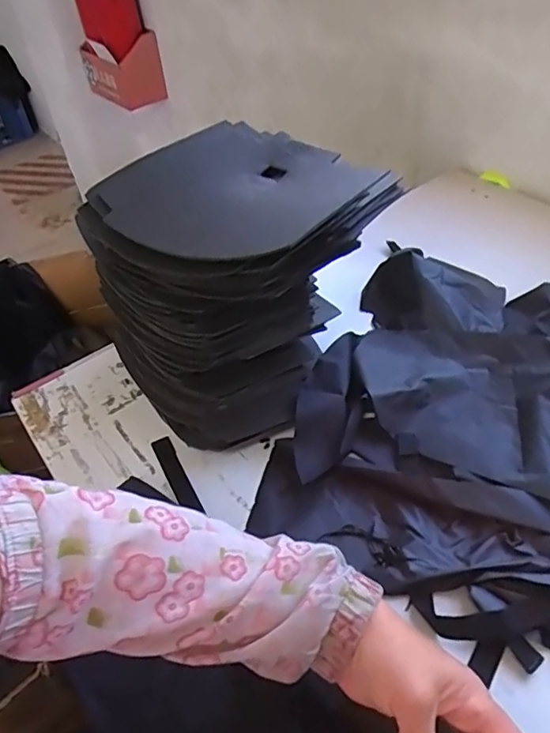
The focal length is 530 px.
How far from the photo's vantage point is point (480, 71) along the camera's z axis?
35.06 inches

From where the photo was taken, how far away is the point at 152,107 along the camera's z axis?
5.712 feet

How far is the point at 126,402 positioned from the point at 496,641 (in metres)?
0.468

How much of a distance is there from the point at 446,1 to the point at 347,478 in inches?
31.60

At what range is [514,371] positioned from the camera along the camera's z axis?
1.923 ft

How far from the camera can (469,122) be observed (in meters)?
0.943

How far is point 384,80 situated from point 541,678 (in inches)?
41.44

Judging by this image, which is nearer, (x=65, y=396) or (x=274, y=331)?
(x=274, y=331)

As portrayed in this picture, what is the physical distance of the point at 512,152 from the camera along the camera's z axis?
911mm

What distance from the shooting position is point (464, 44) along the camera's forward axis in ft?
2.912

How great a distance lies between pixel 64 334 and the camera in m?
1.397

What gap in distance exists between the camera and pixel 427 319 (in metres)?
0.682

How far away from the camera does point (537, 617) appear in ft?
1.432

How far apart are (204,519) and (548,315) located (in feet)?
1.732

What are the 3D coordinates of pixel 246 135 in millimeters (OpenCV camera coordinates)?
(-31, -254, 585)

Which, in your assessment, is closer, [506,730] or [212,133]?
[506,730]

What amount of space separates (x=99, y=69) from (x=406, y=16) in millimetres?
1196

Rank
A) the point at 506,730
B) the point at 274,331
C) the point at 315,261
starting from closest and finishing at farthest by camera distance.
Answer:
the point at 506,730 → the point at 315,261 → the point at 274,331

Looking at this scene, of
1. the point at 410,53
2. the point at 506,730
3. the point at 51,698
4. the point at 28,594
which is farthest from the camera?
the point at 410,53

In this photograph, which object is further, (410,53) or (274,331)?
(410,53)

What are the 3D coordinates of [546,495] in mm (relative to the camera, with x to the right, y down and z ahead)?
(252, 120, 494)

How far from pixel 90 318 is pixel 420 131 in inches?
38.14

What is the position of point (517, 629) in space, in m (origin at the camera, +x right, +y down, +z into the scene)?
(0.196, 0.212, 0.430)
